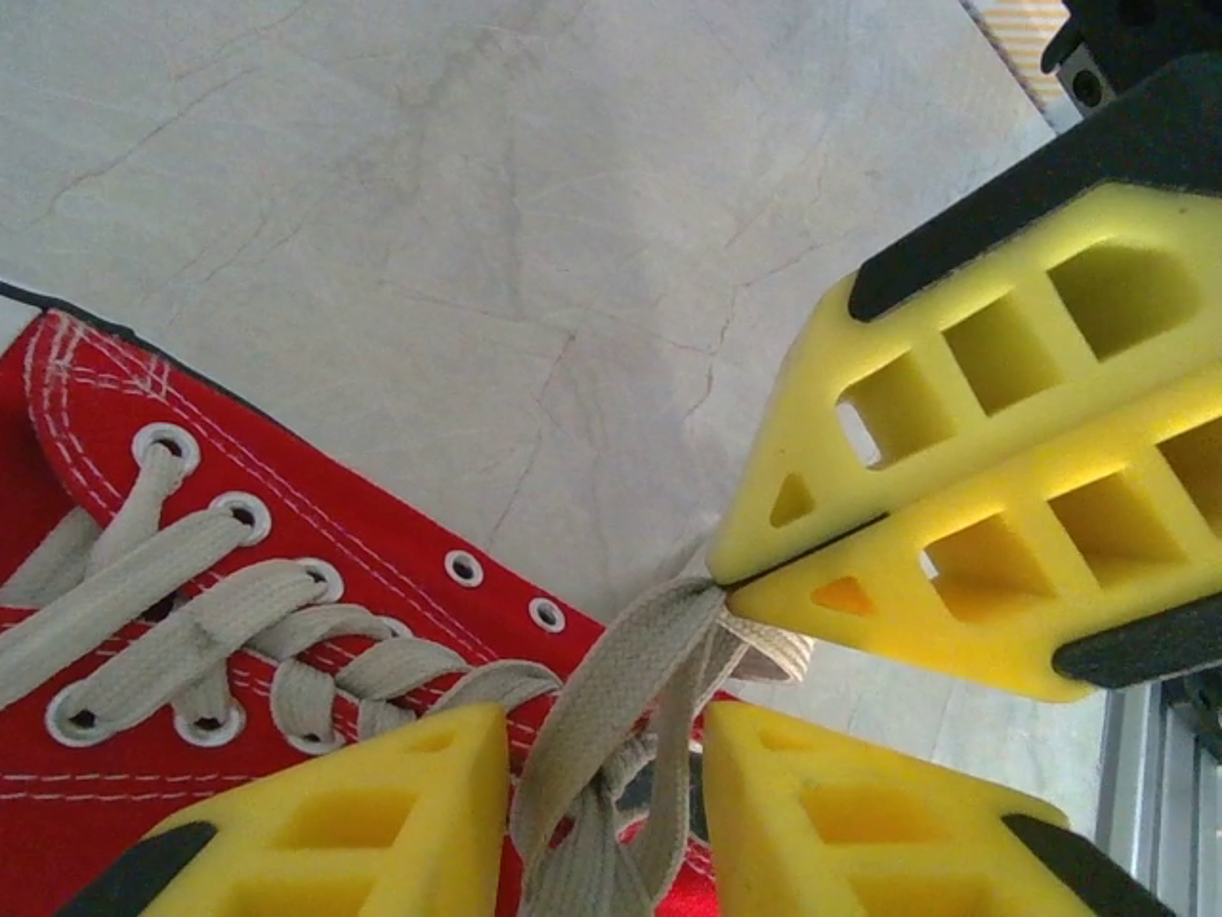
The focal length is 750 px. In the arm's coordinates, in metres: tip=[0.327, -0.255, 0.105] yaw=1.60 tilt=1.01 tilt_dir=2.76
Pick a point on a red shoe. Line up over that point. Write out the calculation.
Red shoe: pixel (90, 400)
Spot straight below the gripper: (606, 744)
Offset right in the picture ≈ -0.067 m
Offset up in the picture ≈ 0.050 m
Picture right, in the arm's axes = (cos(yaw), sin(yaw)) = (cos(1.60), sin(1.60)) = (-0.029, 1.000)
Picture up, in the arm's axes = (-sin(yaw), cos(yaw)) = (-1.000, -0.029)
Move = offset right · picture right + offset up · picture up = -0.067 · (-0.029, 1.000) + 0.050 · (-1.000, -0.029) = (-0.048, -0.068) m
New position = tip + move = (0.327, -0.255) + (-0.048, -0.068) = (0.279, -0.323) m
Distance to move = √((-0.048)² + (-0.068)²) = 0.083 m
Lined up before moving (within 0.02 m)? 0.083 ≥ 0.02, so no
